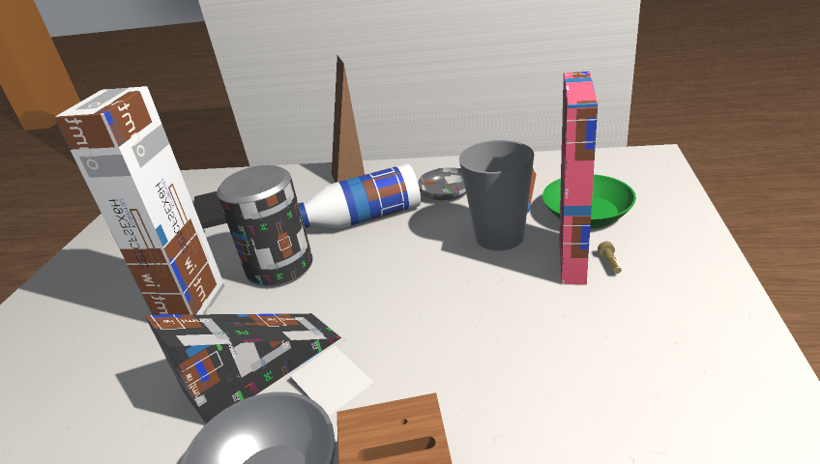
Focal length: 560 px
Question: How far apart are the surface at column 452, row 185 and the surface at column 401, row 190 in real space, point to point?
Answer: 0.09 meters

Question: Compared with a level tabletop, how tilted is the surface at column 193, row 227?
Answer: 90°

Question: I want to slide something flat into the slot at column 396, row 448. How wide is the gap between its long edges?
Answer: 0.01 meters

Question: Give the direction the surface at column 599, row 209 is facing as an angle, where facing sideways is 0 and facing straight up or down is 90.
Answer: 90°

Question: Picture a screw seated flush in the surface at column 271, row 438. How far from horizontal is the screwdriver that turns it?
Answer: 56°

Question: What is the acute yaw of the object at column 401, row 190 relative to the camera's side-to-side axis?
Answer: 19°

